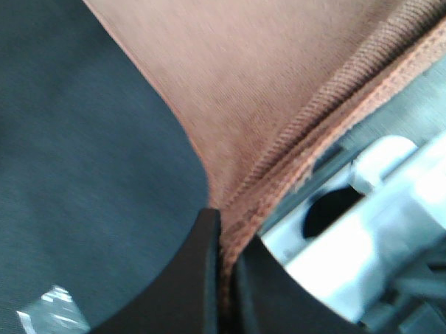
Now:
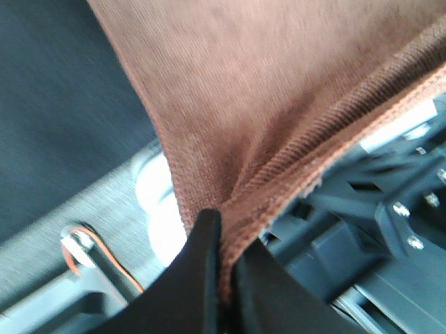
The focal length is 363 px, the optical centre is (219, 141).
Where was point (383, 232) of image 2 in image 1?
out of view
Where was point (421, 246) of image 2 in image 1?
out of view
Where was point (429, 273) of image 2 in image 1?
out of view
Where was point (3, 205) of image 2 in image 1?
hidden
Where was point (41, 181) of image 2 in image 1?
hidden
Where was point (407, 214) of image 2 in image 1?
out of view
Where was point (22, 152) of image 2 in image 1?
[157, 256]
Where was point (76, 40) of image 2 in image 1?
[188, 173]
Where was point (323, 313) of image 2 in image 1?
on the gripper
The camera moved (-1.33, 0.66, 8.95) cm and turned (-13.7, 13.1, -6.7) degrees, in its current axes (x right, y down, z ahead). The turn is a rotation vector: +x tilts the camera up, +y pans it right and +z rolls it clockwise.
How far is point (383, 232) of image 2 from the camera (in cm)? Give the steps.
Match in image 1: out of view, so can't triangulate
Depth ≈ 31.3 cm
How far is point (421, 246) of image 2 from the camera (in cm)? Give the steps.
Match in image 1: out of view, so can't triangulate
Depth ≈ 32.0 cm
